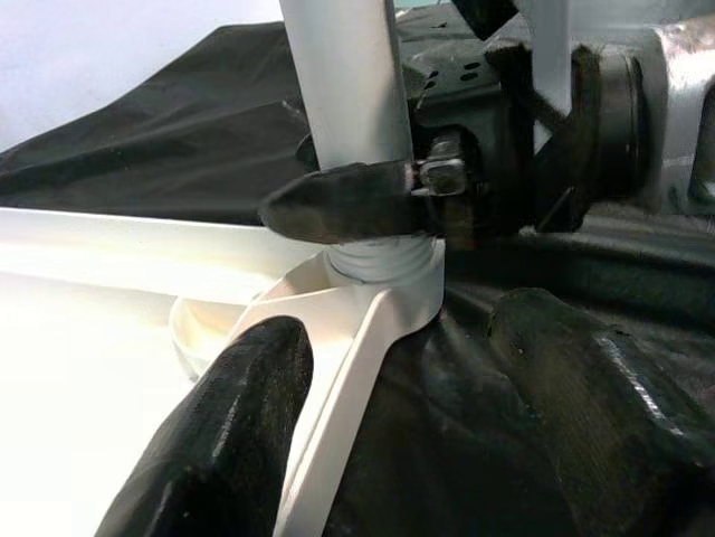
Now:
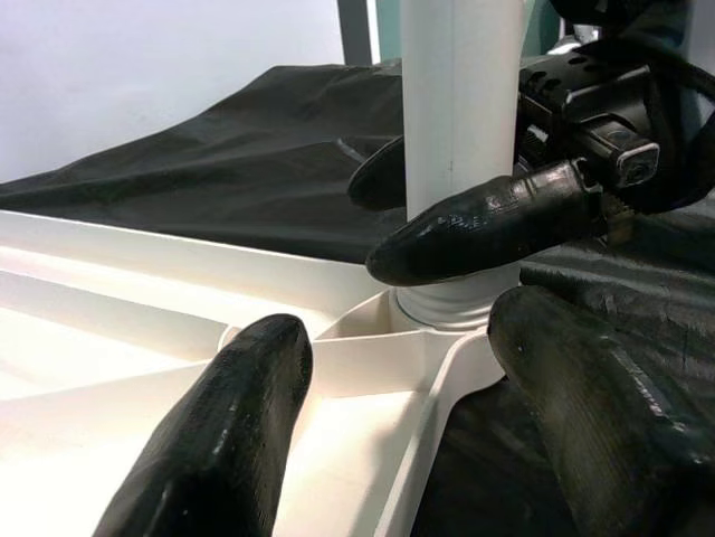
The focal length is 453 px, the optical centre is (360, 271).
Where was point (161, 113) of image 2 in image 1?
[104, 86]
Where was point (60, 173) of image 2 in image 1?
[7, 158]
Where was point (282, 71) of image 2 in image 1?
[226, 31]
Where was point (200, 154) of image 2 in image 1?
[148, 128]
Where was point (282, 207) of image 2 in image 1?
[232, 176]
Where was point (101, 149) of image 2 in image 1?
[45, 129]
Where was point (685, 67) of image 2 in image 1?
moved
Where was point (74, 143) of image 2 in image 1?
[15, 125]
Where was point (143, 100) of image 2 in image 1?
[83, 73]
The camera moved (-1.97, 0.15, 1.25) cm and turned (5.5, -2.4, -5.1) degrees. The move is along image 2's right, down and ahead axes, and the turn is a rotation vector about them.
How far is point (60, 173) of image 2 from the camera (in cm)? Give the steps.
Match in image 1: (7, 158)
Lens distortion: small
Without the rotation = (7, 158) rotated by (-5.5, 2.4, 5.1) degrees = (52, 178)
Parallax in x = 52 − 60 = -8 px, too small to triangulate
Depth by eye ≈ 48.9 cm
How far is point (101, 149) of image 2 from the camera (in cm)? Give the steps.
Match in image 1: (45, 129)
Lens distortion: small
Without the rotation = (45, 129) rotated by (-5.5, 2.4, 5.1) degrees = (91, 154)
Parallax in x = 91 − 101 = -10 px
Pixels from centre = 91 − 360 = -269 px
Depth = (focal length × move right − pixels from centre × move ahead) / parallax = (453 × (-1.97) − (-269) × 1.25) / (-10) = (-892.41 − (-336.25)) / (-10) = -556.16 / (-10) = 55.6 cm
